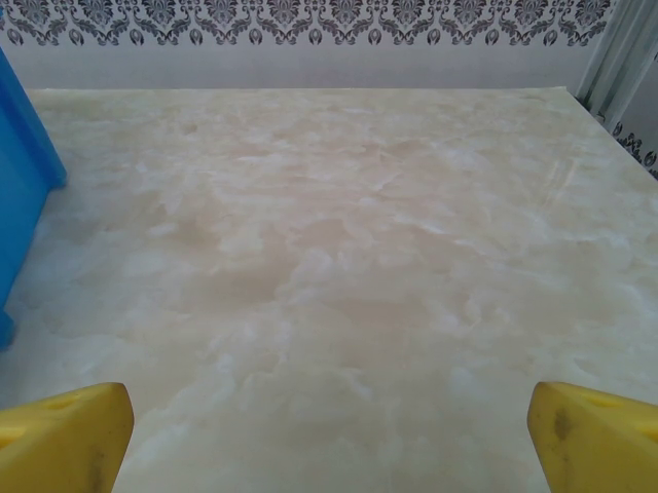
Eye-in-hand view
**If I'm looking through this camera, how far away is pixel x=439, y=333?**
~20.8cm

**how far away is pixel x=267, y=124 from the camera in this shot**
~35.9cm

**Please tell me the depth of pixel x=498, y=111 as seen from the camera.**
~38.3cm

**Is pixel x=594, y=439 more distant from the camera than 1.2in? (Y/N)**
Y

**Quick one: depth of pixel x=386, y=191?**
~29.2cm

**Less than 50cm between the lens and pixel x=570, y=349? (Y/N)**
Y

